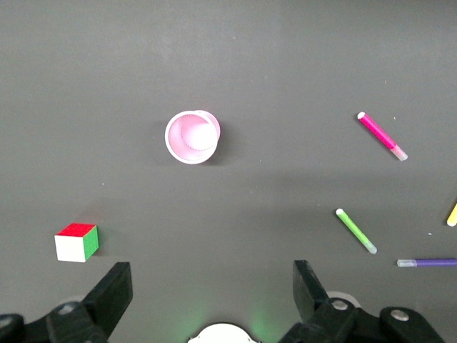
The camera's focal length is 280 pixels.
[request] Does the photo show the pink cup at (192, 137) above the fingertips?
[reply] Yes.
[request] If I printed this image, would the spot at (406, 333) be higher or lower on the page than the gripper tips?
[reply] Lower.
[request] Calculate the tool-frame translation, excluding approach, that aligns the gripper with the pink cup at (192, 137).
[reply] 66 millimeters left and 101 millimeters up.
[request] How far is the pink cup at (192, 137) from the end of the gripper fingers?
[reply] 415 millimeters.
